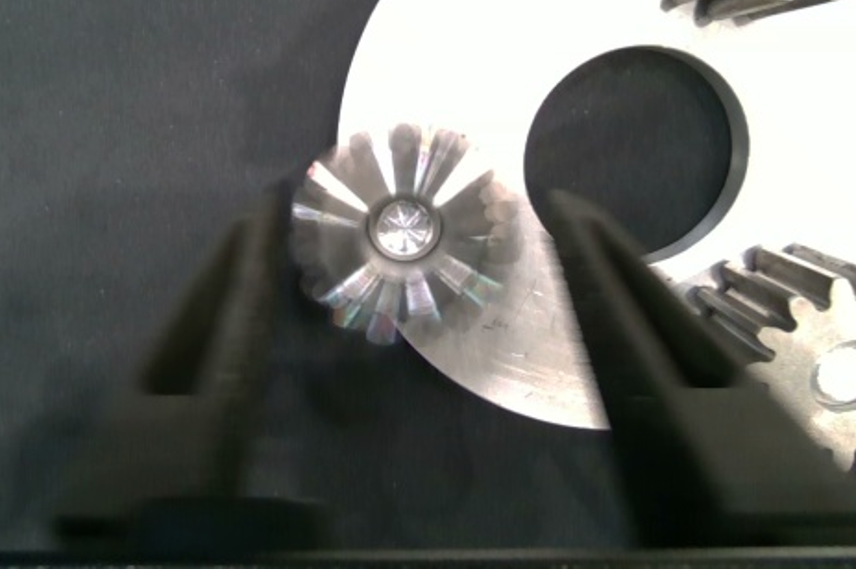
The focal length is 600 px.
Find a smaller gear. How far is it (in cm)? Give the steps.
Location: (403, 237)
Edges: (294, 256), (516, 206)
Apparent span = sqrt((516 - 294)^2 + (256 - 206)^2) = 228 px
Actual span: about 5.0 cm
Distance = focal length * actual span / apparent span = 600 * 5.0 / 228 = 13.2 cm
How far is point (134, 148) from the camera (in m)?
0.154
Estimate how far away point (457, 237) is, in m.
0.126
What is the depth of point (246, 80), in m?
0.147
